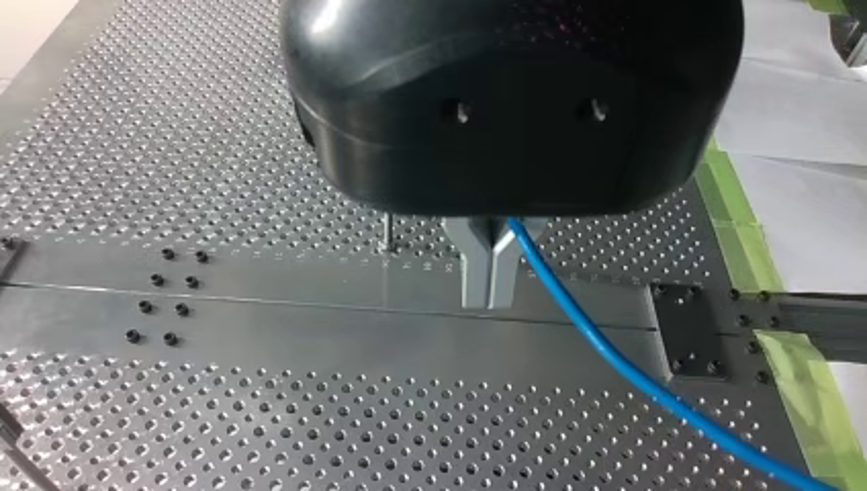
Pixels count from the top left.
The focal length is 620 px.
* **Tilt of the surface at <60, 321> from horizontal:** 0 degrees
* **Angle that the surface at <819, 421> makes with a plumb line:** 88 degrees
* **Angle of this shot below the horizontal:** 47 degrees
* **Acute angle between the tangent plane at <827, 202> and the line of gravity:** 89 degrees
